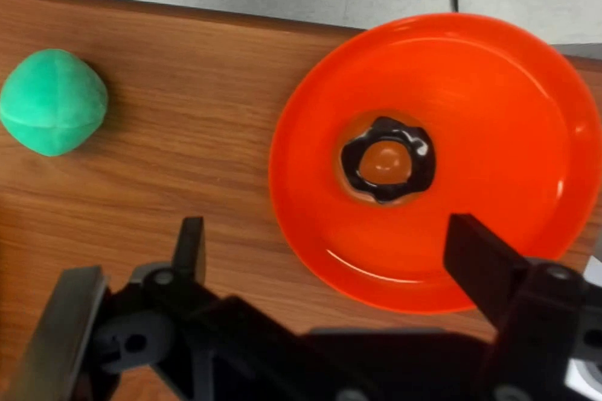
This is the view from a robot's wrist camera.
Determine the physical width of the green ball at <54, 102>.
6.1cm

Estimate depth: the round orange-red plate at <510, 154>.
26.5cm

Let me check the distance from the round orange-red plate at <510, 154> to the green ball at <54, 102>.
26.8cm

